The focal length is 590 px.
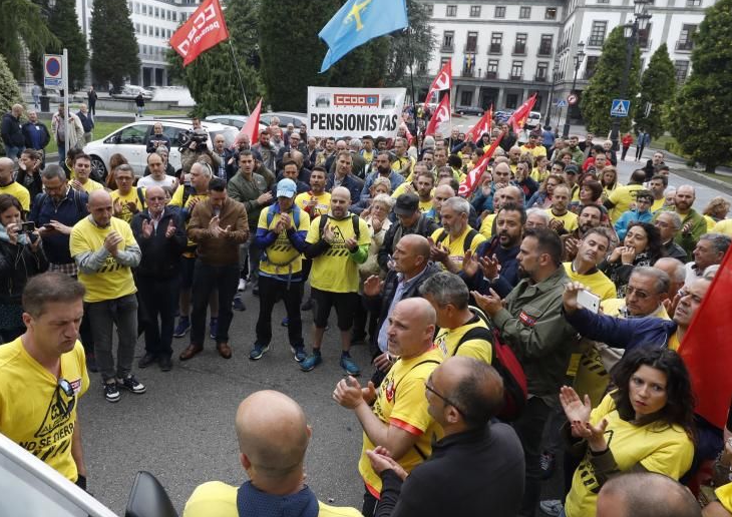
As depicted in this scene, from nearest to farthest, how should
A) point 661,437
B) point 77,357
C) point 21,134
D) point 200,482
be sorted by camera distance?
point 661,437 < point 77,357 < point 200,482 < point 21,134

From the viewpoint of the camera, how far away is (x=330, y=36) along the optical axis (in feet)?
30.9

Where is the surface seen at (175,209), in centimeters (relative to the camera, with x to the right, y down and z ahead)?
(-181, -46, 590)

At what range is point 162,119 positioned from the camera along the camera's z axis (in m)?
15.9

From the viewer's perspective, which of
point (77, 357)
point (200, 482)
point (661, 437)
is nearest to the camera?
point (661, 437)

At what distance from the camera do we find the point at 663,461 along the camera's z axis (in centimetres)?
237

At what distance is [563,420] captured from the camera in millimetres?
5266

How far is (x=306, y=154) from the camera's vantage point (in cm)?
1321

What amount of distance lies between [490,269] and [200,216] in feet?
9.89

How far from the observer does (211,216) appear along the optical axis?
6.08 meters

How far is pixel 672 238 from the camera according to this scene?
5.74 metres

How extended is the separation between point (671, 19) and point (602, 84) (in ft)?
110

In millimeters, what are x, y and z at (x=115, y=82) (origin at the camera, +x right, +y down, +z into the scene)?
(-25751, -18109, 64802)

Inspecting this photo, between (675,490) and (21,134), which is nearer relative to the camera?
(675,490)

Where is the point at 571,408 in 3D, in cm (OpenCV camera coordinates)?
(93, 68, 259)

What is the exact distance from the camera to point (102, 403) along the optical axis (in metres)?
5.28

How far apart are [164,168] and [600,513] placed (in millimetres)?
7072

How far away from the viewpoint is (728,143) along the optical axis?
80.0 feet

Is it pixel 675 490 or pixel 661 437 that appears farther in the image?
pixel 661 437

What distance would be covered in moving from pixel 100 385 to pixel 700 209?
49.3ft

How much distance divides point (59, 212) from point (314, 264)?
7.90ft

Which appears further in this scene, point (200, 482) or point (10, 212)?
point (10, 212)

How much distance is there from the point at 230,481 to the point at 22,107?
12209 millimetres
